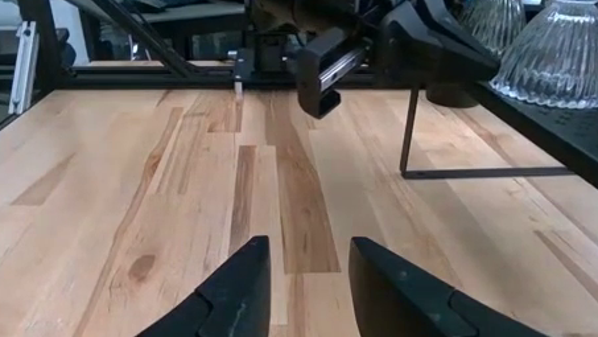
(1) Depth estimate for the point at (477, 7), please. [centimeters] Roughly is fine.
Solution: 36cm.
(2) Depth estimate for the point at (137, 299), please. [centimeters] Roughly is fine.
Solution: 30cm.
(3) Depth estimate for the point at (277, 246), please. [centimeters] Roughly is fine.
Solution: 36cm.
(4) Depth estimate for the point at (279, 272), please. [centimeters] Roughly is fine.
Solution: 33cm.
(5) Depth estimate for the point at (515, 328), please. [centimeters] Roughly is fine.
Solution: 6cm.
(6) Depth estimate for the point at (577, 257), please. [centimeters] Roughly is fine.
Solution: 36cm.
